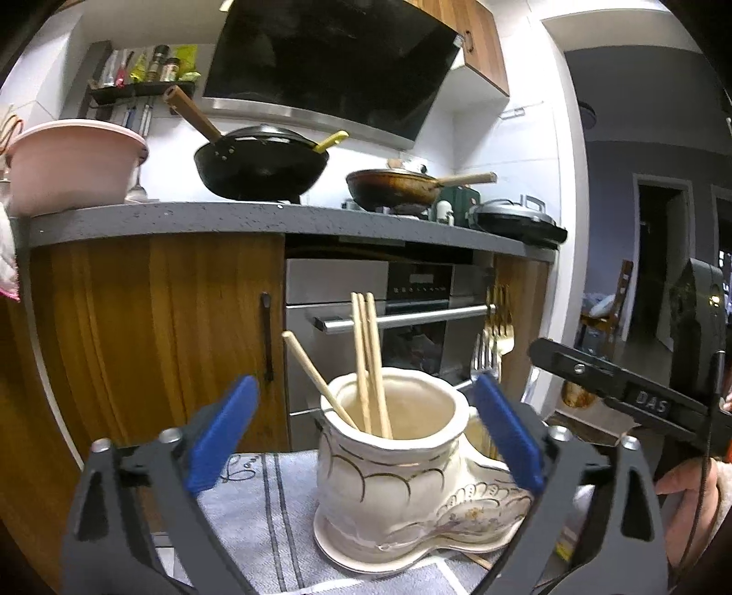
Work out how much farther the surface at [390, 345] lies from the camera than the surface at [438, 463] does.
(A) 46 cm
(B) 77 cm
A

Give me the depth of the surface at [308, 408].
(A) 31 cm
(B) 51 cm
(C) 19 cm
(D) 84 cm
B

What distance is the surface at [355, 62] from the camera at?
(A) 135 cm
(B) 75 cm
B

camera to the surface at [399, 300] distance pls
(A) 109 cm
(B) 57 cm
B

In three-dimensional space, how far apart are the surface at [308, 408] and the surface at [493, 414]?
(A) 48 cm
(B) 156 cm
(C) 27 cm
(D) 86 cm
A

Pick the farther one: the surface at [493, 414] or the surface at [481, 83].
(A) the surface at [481, 83]
(B) the surface at [493, 414]
A

Based on this photo, what's the distance between the surface at [399, 300] and the surface at [481, 83]?
(A) 161 cm
(B) 112 cm
(C) 230 cm
(D) 79 cm
B

